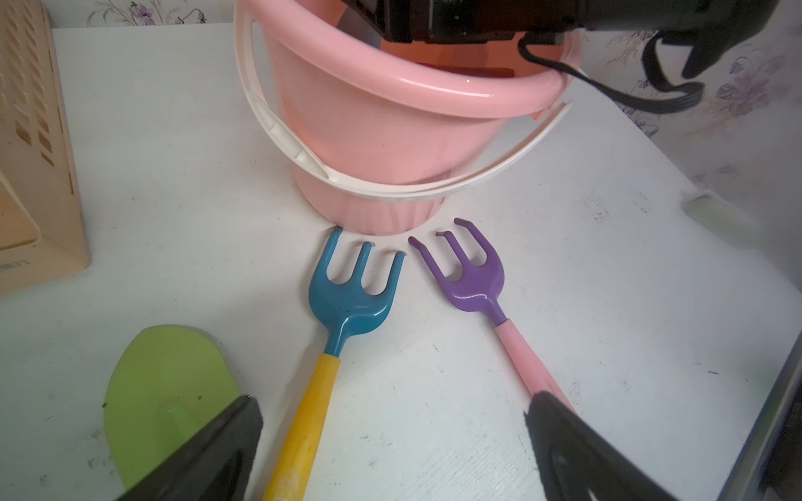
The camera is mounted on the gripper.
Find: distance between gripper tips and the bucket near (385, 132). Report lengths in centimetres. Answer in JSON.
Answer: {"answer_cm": 12}
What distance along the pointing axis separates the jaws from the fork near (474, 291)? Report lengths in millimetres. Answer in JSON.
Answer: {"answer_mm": 161}
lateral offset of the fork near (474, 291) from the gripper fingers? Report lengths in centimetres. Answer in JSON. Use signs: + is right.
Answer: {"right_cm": 8}
